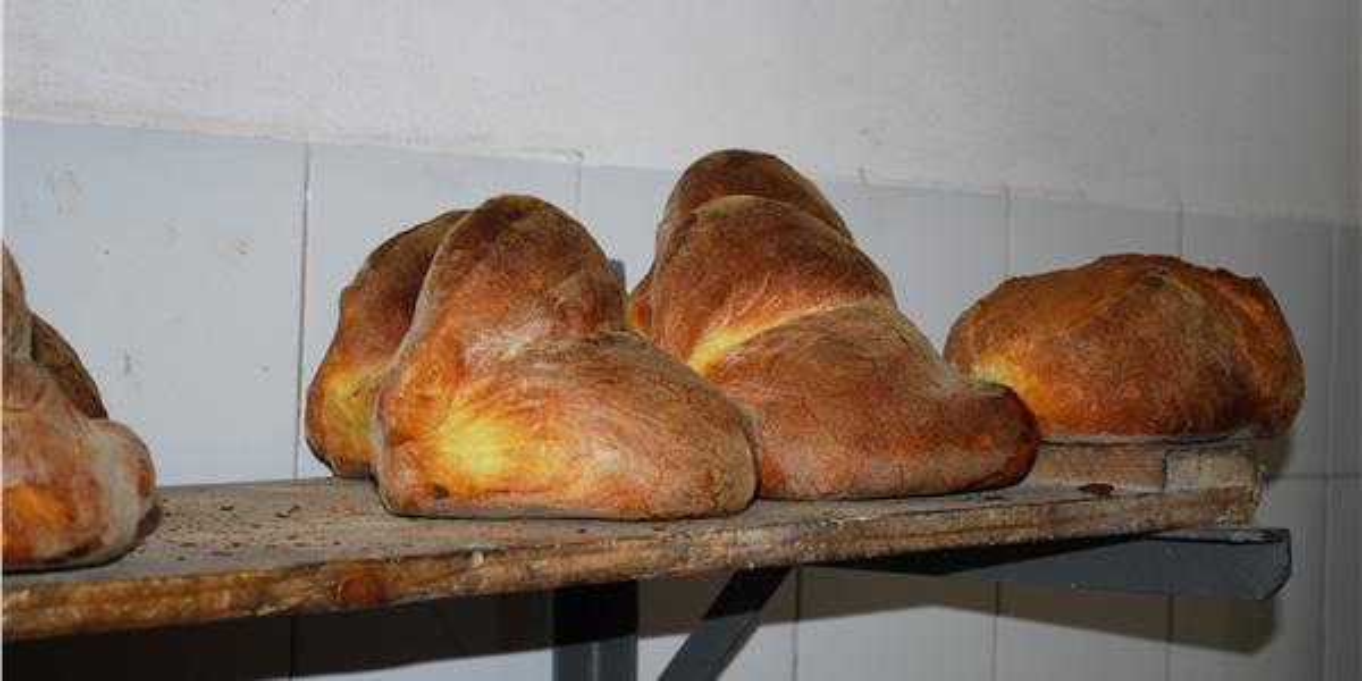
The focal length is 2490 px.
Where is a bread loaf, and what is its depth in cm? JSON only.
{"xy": [818, 346], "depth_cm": 173.7}
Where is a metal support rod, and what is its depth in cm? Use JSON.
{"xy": [1122, 561], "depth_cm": 186.1}
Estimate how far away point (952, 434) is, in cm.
174.0
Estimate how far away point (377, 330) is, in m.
1.793
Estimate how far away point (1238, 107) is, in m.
2.710
